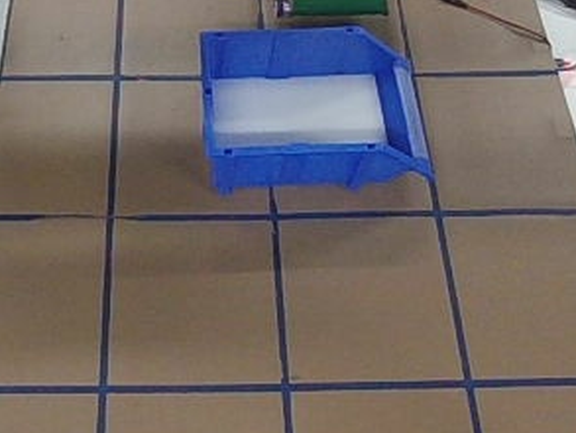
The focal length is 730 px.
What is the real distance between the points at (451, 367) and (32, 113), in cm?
70.7
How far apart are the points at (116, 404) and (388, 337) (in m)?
0.370
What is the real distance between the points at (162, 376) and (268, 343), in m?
0.148
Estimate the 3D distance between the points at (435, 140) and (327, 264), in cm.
26.8
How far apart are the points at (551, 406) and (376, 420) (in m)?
0.225
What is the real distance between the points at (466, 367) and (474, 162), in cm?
30.5
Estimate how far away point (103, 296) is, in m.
1.006
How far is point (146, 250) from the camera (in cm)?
103.8
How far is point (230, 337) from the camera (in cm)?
97.7
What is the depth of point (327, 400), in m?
0.934
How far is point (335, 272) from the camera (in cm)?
102.2
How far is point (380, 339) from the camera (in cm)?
97.4
